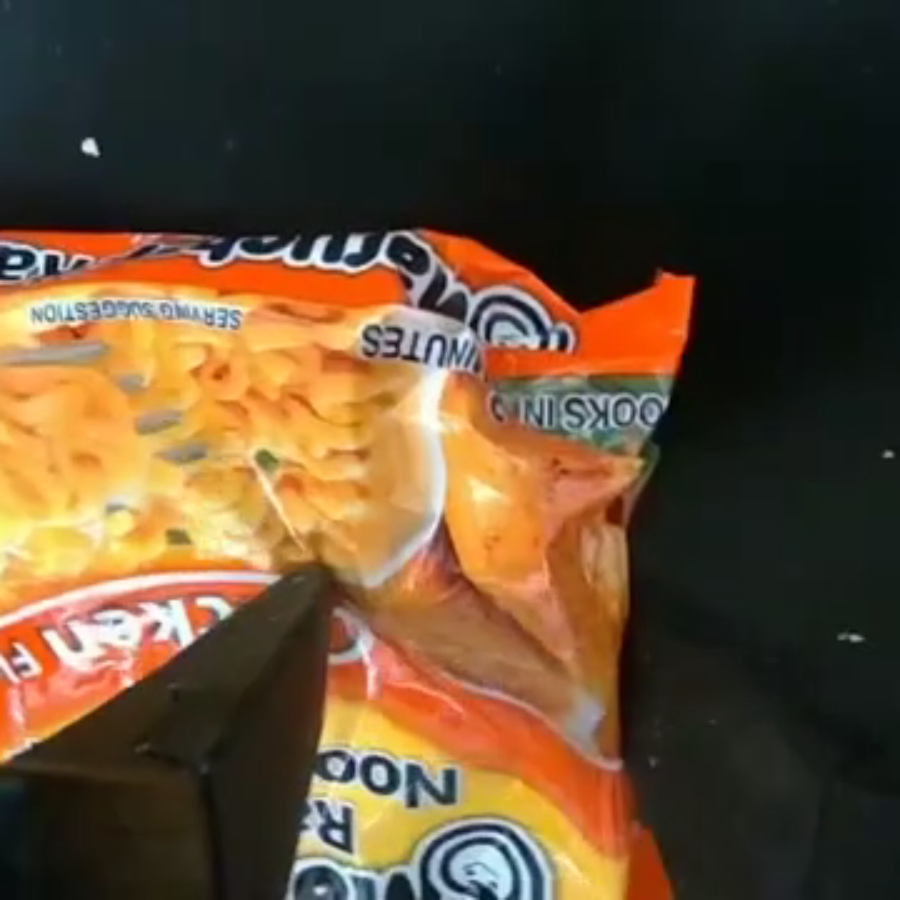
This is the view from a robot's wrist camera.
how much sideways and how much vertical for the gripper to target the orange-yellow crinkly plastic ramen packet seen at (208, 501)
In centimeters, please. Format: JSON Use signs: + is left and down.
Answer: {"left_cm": 3.3, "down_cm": -1.6}
